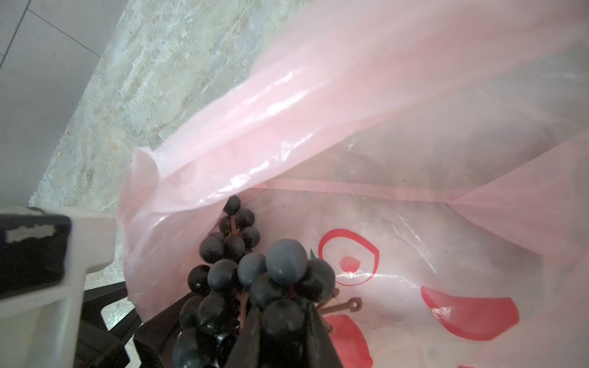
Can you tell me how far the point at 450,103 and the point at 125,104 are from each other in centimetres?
35.5

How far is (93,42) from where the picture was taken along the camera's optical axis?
0.282 m

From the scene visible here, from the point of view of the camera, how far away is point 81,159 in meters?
0.277

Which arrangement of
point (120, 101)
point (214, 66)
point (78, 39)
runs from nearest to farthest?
point (214, 66)
point (120, 101)
point (78, 39)

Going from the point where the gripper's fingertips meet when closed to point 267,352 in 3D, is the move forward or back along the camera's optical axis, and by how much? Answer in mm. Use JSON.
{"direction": "back", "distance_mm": 22}

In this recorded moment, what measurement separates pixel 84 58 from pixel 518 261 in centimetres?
52.0

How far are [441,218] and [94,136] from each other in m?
0.404

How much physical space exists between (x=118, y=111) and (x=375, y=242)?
33.4 centimetres

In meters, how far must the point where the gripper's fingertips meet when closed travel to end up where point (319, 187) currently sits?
0.121

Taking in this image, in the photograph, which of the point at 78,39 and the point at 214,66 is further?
the point at 78,39

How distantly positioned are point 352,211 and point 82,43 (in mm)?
454

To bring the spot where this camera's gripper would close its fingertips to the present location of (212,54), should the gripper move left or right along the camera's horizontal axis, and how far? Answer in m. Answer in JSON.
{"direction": "left", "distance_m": 0.080}

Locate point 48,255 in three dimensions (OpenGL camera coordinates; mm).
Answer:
(-104, -24, -91)

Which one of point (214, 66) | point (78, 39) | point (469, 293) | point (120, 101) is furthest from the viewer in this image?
point (78, 39)

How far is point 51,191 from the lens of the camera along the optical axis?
0.948ft

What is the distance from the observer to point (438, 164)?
0.170m

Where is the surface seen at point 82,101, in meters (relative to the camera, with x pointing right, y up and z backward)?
(-0.275, 0.123, -0.282)

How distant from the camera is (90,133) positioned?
10.86 inches

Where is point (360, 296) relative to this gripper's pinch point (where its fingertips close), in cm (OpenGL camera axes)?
(6.8, -3.0, -8.6)

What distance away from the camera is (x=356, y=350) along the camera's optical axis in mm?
178

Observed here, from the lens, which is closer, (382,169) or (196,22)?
(382,169)

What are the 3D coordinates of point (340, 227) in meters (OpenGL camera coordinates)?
(0.051, -0.026, -0.187)

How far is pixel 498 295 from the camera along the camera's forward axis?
15.5 centimetres

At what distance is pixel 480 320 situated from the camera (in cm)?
15.7

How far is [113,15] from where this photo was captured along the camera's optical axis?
0.903 ft

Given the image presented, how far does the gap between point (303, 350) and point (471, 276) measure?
0.164 m

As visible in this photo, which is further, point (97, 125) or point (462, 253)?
point (97, 125)
